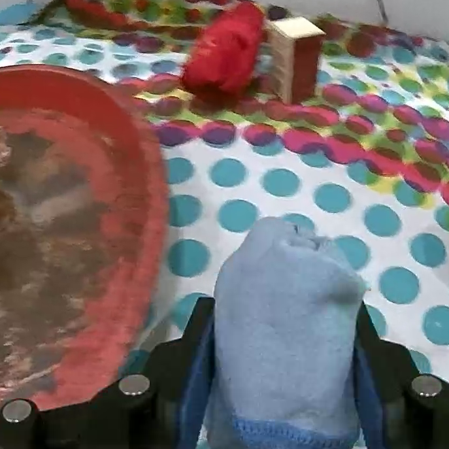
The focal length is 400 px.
Mirror this picture across its vertical midline: is the brown carton at pixel column 296, row 56 now left or right of centre? Return JSON.
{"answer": "left"}

Suppose the brown carton at pixel column 296, row 56 moved straight down the image without any sideways drift. Would it end up in the left half of the frame? Return JSON.
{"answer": "no"}

